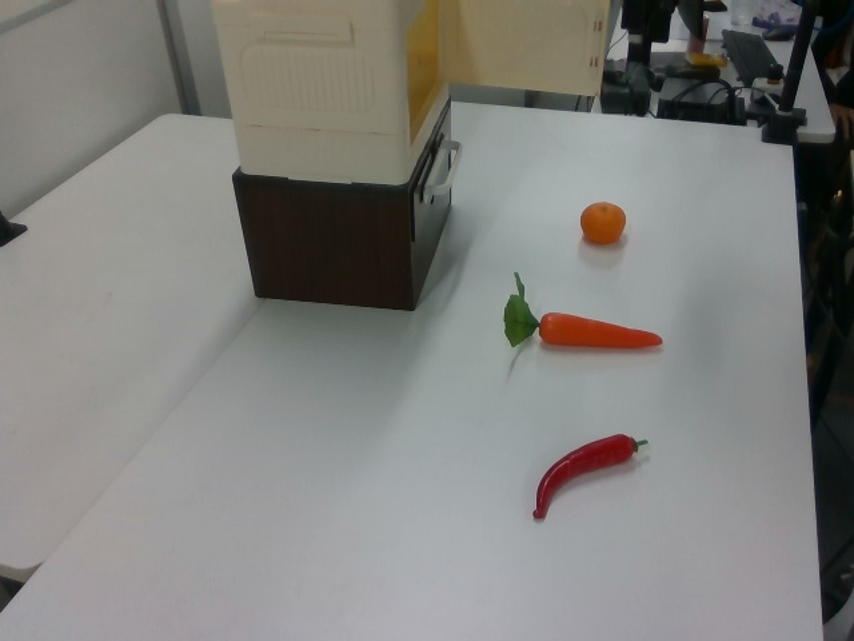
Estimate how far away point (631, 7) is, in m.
1.016
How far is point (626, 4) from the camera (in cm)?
101.8
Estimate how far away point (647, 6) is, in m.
1.051
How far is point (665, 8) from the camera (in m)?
1.108
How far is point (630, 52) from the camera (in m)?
1.063
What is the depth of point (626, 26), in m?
1.029
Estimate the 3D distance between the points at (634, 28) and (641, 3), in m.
0.031
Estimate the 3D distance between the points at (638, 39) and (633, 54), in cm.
2.0
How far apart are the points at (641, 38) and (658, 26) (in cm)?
9.4
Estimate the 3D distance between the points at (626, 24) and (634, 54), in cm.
4.5
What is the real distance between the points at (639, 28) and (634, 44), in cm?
2.9
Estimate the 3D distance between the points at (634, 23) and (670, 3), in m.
0.105
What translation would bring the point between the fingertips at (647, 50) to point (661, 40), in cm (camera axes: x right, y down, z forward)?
2.6, -2.2, 2.7
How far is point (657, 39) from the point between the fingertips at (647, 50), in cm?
4.3
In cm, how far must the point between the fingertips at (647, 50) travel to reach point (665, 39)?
4.4
